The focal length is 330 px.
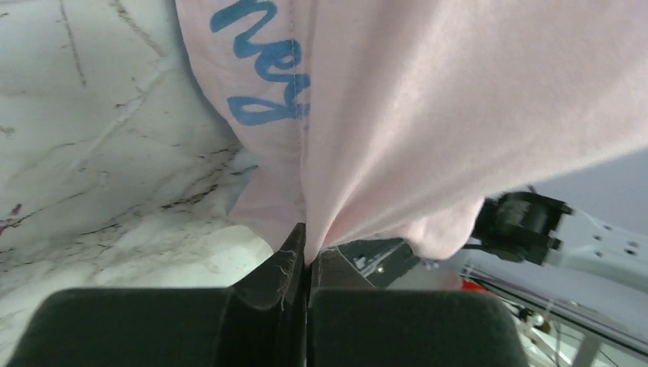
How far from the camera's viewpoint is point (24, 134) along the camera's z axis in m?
0.109

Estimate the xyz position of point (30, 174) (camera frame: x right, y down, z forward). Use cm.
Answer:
(-10.3, -0.4, 11.4)

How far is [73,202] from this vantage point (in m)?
0.127

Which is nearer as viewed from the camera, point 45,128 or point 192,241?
point 45,128

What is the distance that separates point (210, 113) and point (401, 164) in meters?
0.096

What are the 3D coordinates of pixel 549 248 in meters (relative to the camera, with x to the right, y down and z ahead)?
(0.259, 0.071, 0.381)

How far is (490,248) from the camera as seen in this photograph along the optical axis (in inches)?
17.00

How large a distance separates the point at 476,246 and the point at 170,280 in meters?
0.403

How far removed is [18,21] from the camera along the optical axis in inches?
3.92

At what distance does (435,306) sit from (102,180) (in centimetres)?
14.2

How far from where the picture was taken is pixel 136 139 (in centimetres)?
13.6

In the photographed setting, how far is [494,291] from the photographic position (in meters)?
0.732

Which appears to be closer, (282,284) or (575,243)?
(282,284)

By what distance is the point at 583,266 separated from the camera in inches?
14.61

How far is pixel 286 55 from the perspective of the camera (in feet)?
0.419

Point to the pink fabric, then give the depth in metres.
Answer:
[367,130], 0.111 metres

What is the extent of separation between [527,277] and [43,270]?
31.61 inches

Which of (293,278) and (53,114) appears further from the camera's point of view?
(53,114)
